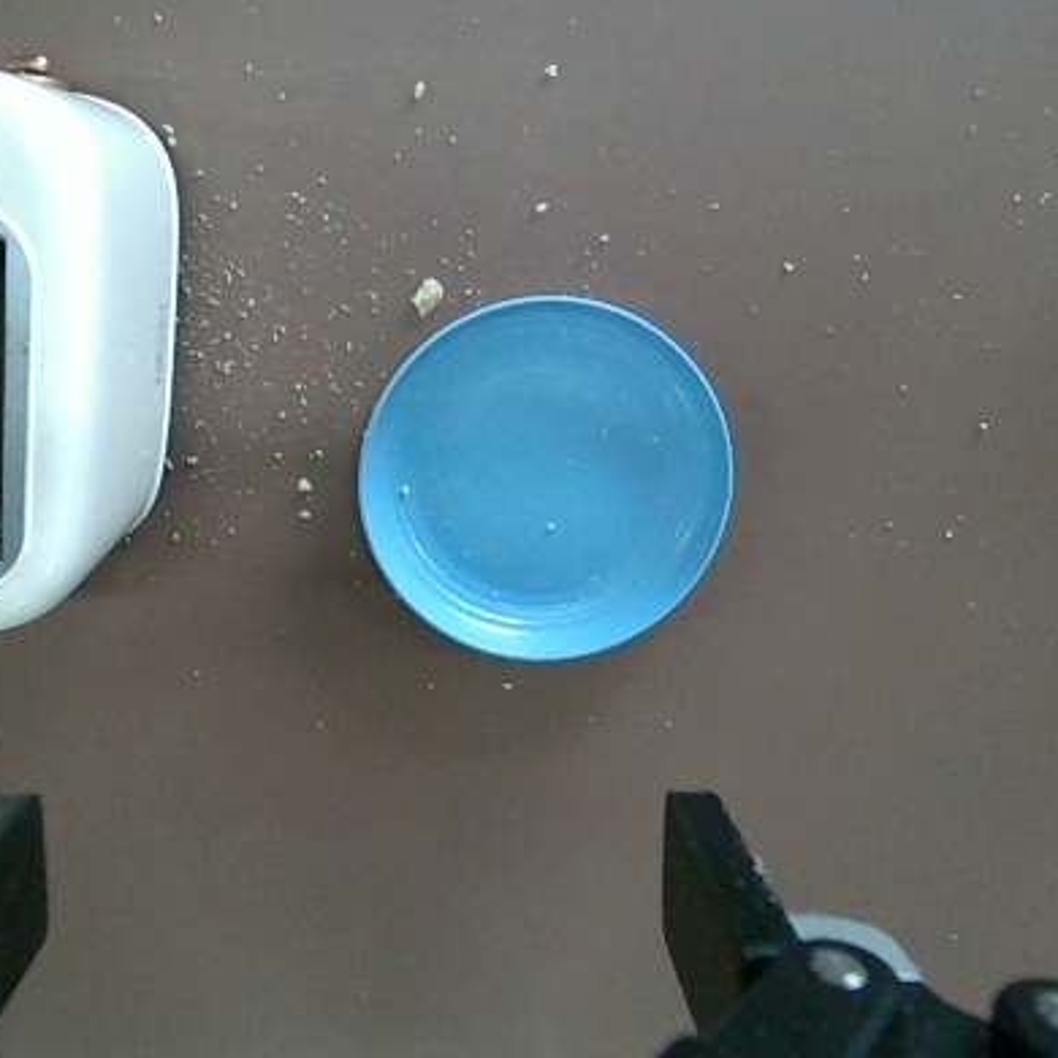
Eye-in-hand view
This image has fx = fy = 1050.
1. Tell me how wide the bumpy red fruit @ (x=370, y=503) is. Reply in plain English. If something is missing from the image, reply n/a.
n/a
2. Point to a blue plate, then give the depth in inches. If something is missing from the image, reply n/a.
(x=543, y=476), 22.5 inches
